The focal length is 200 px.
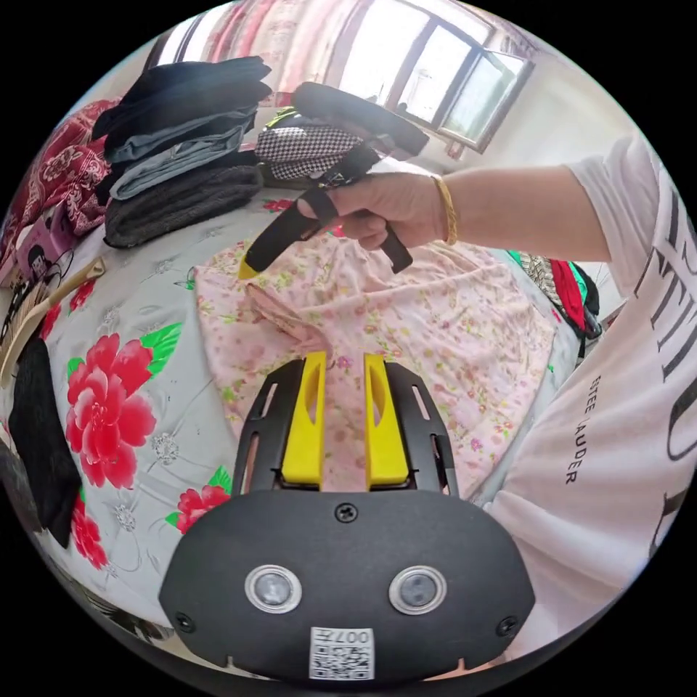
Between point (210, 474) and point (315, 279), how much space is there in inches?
10.77

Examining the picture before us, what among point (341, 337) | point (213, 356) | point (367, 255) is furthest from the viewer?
point (367, 255)

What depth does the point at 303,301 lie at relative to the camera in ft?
0.852

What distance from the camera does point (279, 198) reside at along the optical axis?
1.279 feet

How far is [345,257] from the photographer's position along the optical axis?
1.017ft

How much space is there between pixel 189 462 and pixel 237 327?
0.513 ft

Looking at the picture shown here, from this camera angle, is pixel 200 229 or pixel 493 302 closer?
pixel 200 229

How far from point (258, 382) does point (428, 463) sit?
18.3 cm

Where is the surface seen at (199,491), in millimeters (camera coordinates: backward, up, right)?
(-132, -125, -139)

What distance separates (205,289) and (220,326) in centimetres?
7.2

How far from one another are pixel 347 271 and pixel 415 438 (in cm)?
27.5

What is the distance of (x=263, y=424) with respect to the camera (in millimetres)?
76

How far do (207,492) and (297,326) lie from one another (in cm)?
19.6

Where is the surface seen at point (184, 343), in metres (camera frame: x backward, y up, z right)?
(-0.190, 0.014, -0.192)

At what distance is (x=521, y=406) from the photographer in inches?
10.03

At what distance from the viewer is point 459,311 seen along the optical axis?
326 millimetres

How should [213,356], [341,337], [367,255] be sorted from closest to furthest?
1. [213,356]
2. [341,337]
3. [367,255]

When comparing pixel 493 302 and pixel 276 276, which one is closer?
pixel 276 276

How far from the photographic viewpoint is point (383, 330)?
0.264m

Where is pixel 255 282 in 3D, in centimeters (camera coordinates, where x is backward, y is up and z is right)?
(-25.7, 10.1, -13.2)

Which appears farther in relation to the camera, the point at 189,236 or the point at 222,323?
the point at 189,236

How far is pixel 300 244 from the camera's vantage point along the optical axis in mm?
321

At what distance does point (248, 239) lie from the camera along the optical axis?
293 millimetres
